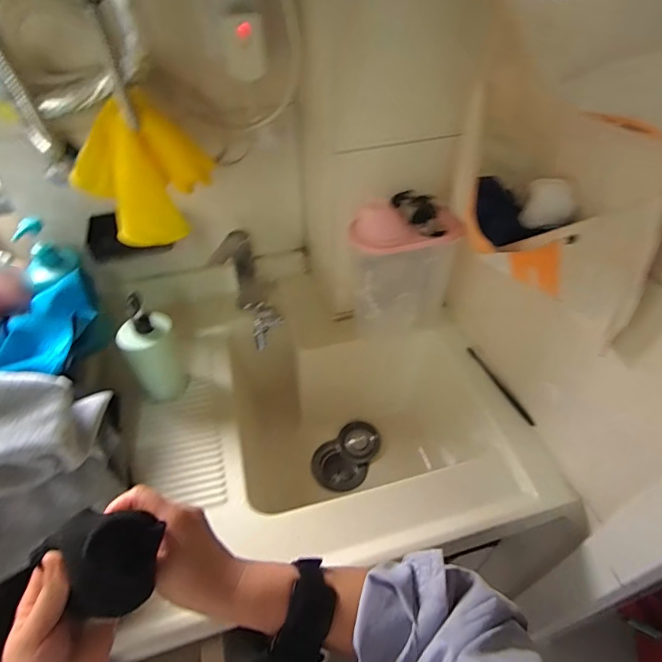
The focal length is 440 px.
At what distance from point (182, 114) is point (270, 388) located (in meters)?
0.486

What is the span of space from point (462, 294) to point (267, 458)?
45.9cm

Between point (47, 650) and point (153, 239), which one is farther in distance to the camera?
point (153, 239)

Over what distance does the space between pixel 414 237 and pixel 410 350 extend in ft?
0.874

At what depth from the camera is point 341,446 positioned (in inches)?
34.91

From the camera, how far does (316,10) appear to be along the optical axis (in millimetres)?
535

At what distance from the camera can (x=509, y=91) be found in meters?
0.448

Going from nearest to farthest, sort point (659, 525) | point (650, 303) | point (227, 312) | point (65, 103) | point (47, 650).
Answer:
point (47, 650), point (650, 303), point (659, 525), point (65, 103), point (227, 312)

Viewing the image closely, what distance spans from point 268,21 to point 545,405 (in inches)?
25.29

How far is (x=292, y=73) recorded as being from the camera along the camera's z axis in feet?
1.986

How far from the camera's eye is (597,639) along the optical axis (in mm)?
1231

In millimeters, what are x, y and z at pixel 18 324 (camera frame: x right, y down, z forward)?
(-452, -9, 636)

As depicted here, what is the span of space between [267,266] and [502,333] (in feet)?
1.579

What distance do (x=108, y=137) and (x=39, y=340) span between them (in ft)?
1.046

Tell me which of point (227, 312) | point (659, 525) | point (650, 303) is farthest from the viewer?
point (227, 312)

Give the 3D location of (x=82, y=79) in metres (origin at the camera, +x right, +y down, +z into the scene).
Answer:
(-0.342, -0.346, 0.605)

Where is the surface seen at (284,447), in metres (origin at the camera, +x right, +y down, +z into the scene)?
(-0.089, 0.222, 0.839)

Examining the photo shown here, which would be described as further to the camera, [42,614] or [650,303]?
[650,303]

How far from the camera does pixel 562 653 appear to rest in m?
1.289

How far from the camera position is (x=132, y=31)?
0.529m

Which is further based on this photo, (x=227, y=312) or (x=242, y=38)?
(x=227, y=312)

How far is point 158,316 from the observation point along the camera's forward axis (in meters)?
0.657

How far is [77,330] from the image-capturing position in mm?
618
